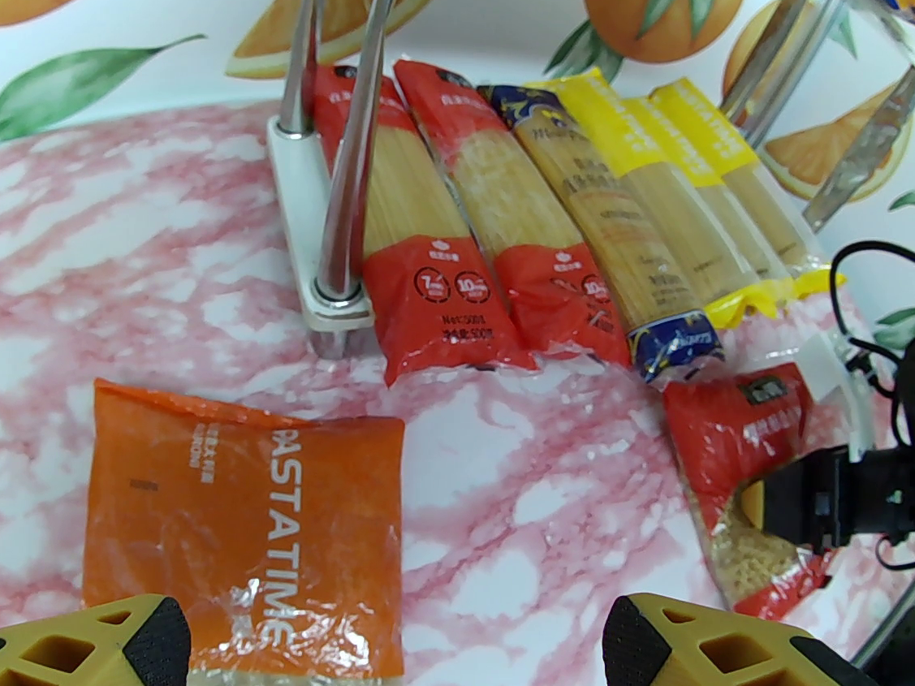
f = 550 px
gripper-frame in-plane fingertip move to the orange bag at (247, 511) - left by 6.0 centimeters / down by 10.0 centimeters
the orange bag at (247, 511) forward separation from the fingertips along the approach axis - 13.6 centimeters
